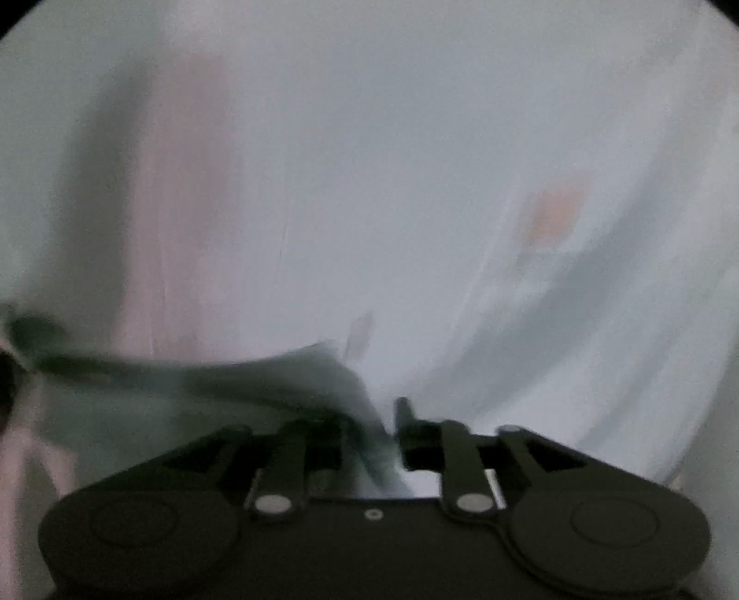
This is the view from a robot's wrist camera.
Can you tell how far the surface at [481, 493] is from the camera?
58 mm.
The surface at [496, 531] is how far from the surface at [168, 472]?
67 mm.
Can you tell how far the surface at [301, 571] is from the camera?
39 mm.
Report the depth value at the surface at [496, 531].
48 mm.
How far into the scene is the surface at [168, 472], counting from the camera?
60 mm.
What's the z-distance of the surface at [482, 564] from the camera?
40 mm.
Along the viewing direction, how far away is the surface at [441, 519]?
52 mm.
Has the surface at [506, 561] got more than 20 mm of space between it and the camera? Return a boolean.
True
